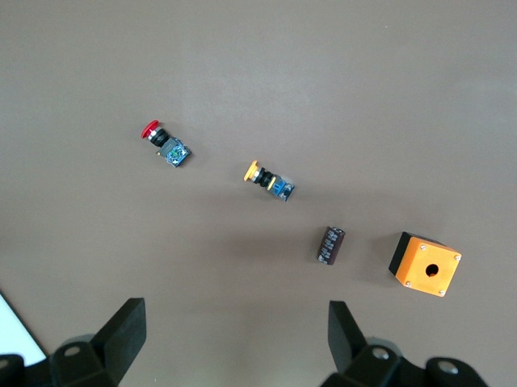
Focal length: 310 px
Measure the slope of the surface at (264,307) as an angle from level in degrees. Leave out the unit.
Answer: 0
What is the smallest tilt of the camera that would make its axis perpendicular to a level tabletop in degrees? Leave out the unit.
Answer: 10
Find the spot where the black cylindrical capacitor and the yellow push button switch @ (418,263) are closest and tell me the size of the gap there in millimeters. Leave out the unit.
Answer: 98
